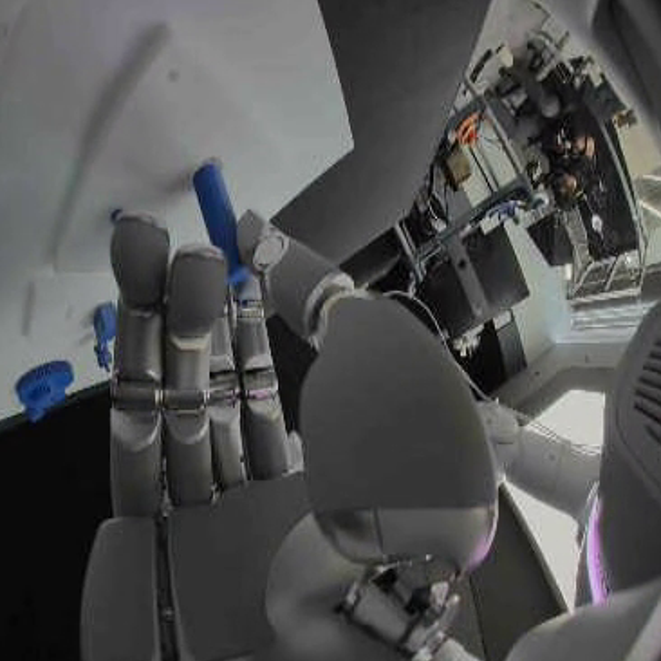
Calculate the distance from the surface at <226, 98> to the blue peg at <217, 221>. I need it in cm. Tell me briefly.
Just about 4.6 centimetres.
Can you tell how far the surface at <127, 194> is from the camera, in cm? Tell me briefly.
Estimated at 7.9 centimetres.
